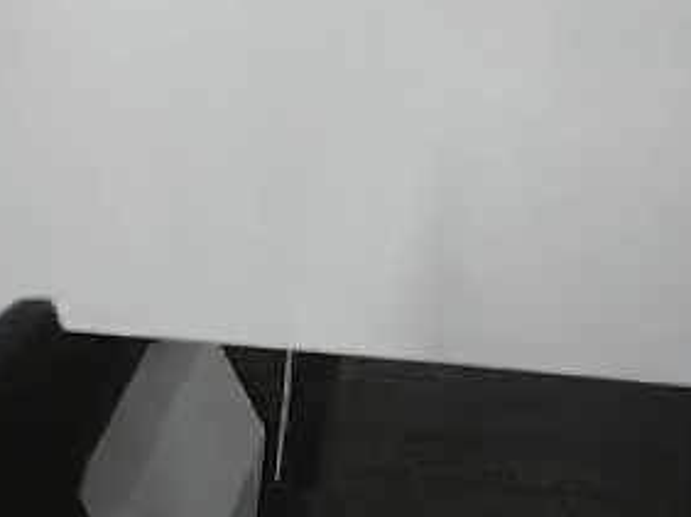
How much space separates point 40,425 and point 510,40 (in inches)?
6.46

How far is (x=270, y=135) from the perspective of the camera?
0.260m

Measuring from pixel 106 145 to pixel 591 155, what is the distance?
0.105 m

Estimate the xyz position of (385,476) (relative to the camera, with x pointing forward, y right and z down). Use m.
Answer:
(0.965, 0.032, 0.170)

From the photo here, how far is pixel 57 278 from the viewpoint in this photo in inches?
10.66

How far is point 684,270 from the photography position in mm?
258

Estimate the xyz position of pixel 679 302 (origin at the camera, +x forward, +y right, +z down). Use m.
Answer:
(0.259, 0.072, 0.010)

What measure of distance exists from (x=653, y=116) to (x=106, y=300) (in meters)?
0.126

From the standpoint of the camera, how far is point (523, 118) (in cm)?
25.5

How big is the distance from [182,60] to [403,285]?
0.069m

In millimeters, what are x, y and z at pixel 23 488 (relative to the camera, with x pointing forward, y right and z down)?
(110, -28, 20)

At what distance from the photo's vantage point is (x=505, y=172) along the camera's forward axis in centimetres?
25.8

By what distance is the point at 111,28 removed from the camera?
0.259 m

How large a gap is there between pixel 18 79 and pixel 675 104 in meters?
0.142

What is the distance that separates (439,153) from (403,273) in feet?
0.091

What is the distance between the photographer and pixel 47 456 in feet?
0.378

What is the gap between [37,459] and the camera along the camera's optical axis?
4.45 inches

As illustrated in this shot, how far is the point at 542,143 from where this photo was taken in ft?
0.838
